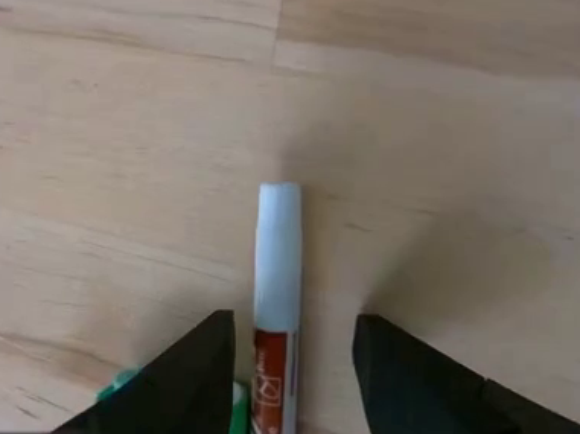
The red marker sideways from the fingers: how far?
Left by 0.3 inches.
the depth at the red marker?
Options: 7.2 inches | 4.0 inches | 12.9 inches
4.0 inches
